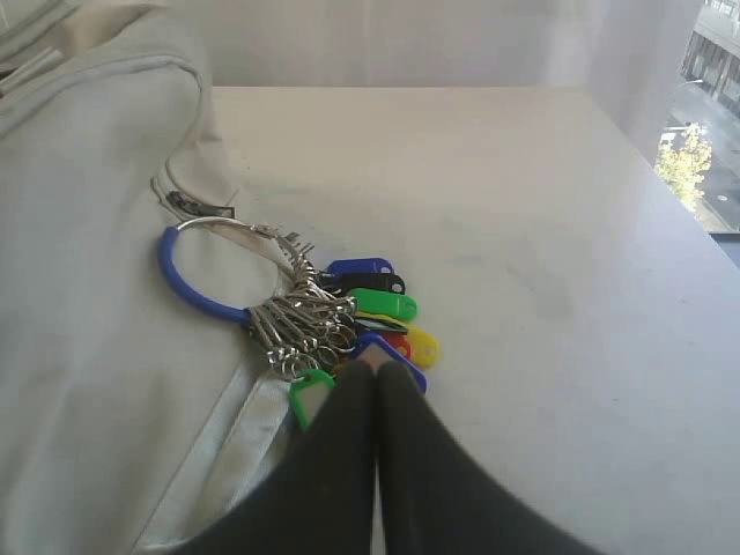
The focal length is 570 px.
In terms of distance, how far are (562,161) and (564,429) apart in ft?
1.058

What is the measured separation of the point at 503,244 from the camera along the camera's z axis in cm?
44.5

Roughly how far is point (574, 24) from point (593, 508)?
0.627 m

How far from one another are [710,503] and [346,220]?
30.4 cm

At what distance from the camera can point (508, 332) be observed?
14.43 inches

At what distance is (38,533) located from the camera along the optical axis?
0.670 feet

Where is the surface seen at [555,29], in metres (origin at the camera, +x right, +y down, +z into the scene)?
(0.236, -0.283, 0.728)

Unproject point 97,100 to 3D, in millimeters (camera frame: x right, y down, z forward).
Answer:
(-97, -55, 205)

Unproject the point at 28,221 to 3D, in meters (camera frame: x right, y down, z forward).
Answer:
(-0.103, -0.009, 0.174)

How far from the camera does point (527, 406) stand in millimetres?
319

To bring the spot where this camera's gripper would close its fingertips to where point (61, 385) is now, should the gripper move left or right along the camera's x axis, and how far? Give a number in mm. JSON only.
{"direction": "left", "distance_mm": 116}

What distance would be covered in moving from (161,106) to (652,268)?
1.159 feet

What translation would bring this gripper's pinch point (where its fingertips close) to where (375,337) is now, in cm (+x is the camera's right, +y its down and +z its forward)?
(0.2, 1.2, 18.8)

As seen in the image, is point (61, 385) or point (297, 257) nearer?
point (61, 385)

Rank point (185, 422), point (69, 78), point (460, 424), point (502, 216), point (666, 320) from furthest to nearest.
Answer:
point (502, 216)
point (666, 320)
point (460, 424)
point (185, 422)
point (69, 78)

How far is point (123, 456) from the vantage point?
232 millimetres

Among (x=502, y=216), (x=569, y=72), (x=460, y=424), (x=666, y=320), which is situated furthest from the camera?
(x=569, y=72)

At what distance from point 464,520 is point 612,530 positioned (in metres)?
0.242

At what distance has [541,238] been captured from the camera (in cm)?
45.1

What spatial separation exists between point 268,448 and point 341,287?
5.78 inches

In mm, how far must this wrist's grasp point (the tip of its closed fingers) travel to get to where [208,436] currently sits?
157

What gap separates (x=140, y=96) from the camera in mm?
231

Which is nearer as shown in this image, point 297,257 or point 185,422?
point 185,422

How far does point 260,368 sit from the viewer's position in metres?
0.288

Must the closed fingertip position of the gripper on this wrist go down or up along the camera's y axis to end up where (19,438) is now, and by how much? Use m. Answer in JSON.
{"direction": "down", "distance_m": 0.031}

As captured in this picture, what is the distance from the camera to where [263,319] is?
0.300 meters

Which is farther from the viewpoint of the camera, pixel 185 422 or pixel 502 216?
pixel 502 216
